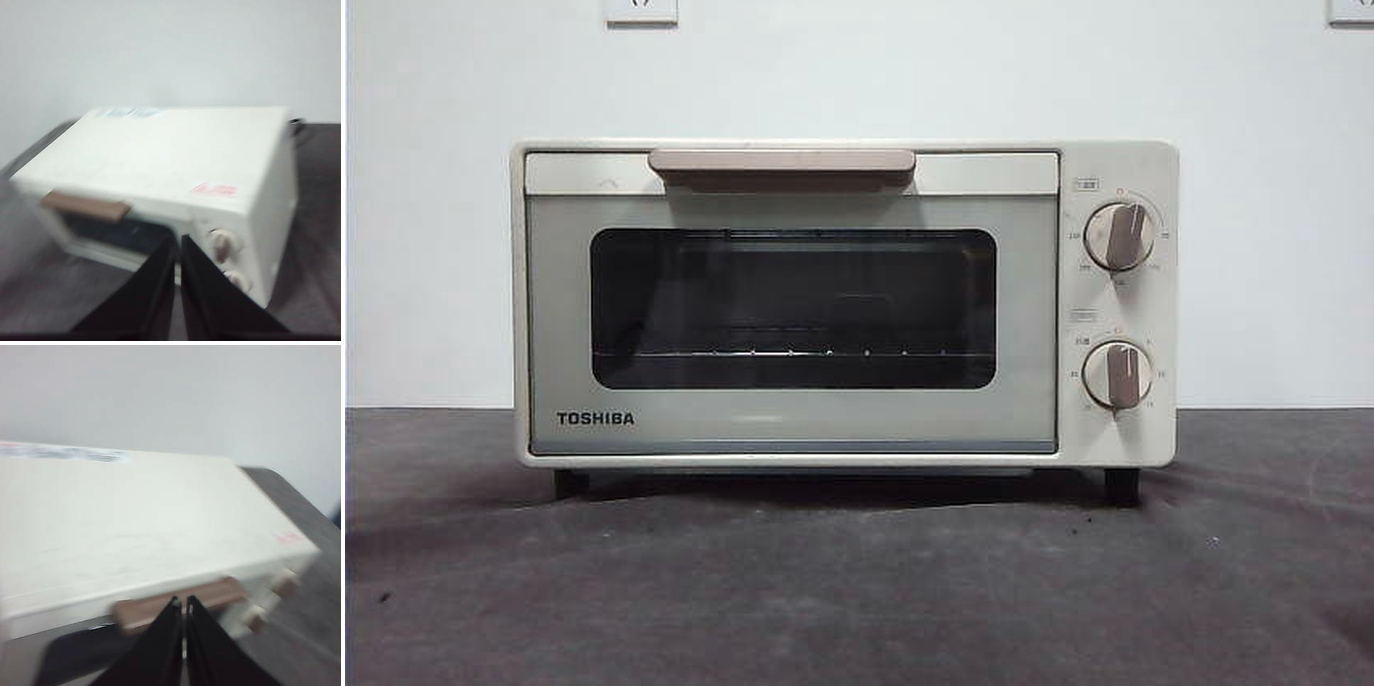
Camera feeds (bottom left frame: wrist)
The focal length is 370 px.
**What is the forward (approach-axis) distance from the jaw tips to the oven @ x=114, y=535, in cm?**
19.4 centimeters

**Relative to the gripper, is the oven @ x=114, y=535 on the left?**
yes

